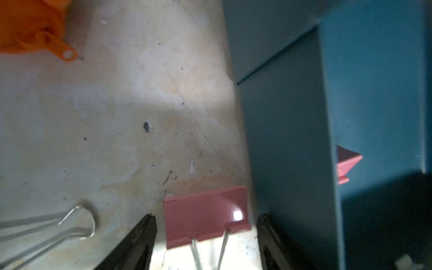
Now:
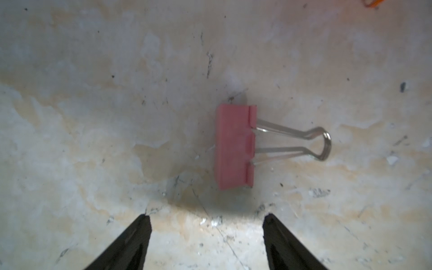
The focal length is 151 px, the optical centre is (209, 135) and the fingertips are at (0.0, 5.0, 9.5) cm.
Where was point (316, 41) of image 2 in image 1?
[26, 109]
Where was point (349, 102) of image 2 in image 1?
[98, 160]
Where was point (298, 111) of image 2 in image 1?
[40, 194]
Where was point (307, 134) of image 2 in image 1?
[67, 214]
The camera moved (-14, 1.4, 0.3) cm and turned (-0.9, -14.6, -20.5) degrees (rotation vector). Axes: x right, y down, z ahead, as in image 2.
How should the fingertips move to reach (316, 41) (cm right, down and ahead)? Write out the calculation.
Same point in image 1: (26, 109)
Lens distortion: small
With the camera's turn undone = (26, 109) rotated by (0.9, 14.6, 20.5) degrees = (114, 68)
Disparity in x = 114 - 316 = -202 px
Pixels from centre = 114 - 209 = -95 px
Depth = (focal length × move right - pixels from centre × move ahead) / disparity = (151 × (-14) - (-95) × 0.3) / (-202) = (-2114 - (-28.5)) / (-202) = -2085.5 / (-202) = 10.3 cm
Right of the camera ≈ 7.3 cm
Down from the camera ≈ -6.1 cm
Offset = (right, down, depth) - fingertips = (7.3, -6.1, 10.3) - (0.0, 5.0, 9.5) = (7.3, -11.1, 0.8) cm
Between the fingers? no
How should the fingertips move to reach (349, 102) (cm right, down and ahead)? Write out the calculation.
Same point in image 1: (98, 160)
Lens distortion: small
With the camera's turn undone = (98, 160) rotated by (0.9, 14.6, 20.5) degrees = (147, 126)
Disparity in x = 147 - 349 = -202 px
Pixels from centre = 147 - 209 = -62 px
Depth = (focal length × move right - pixels from centre × move ahead) / disparity = (151 × (-14) - (-62) × 0.3) / (-202) = (-2114 - (-18.6)) / (-202) = -2095.4 / (-202) = 10.4 cm
Right of the camera ≈ 9.7 cm
Down from the camera ≈ -2.1 cm
Offset = (right, down, depth) - fingertips = (9.7, -2.1, 10.4) - (0.0, 5.0, 9.5) = (9.7, -7.1, 0.9) cm
Between the fingers? no
